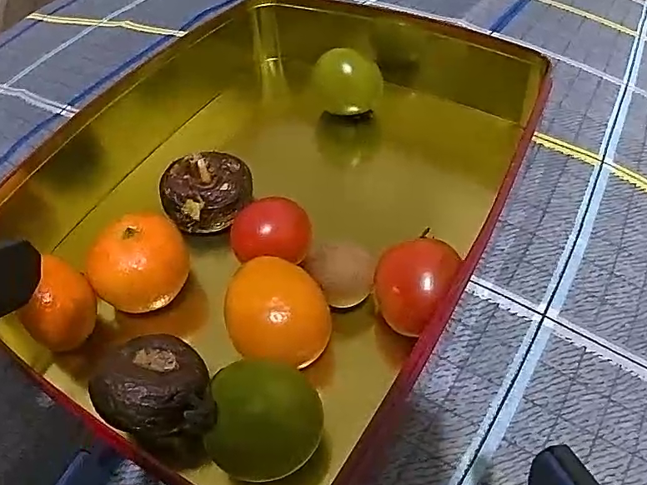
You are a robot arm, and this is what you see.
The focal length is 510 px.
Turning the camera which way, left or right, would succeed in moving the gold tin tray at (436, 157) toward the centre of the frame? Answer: Right.
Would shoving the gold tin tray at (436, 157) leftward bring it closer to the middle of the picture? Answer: Yes.
